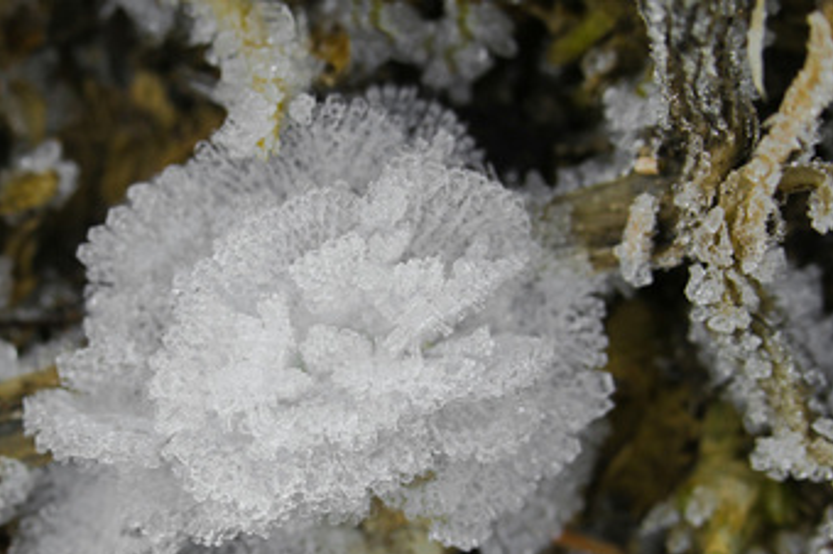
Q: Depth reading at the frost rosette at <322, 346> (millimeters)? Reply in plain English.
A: The frost rosette at <322, 346> is at a depth of 78 mm.
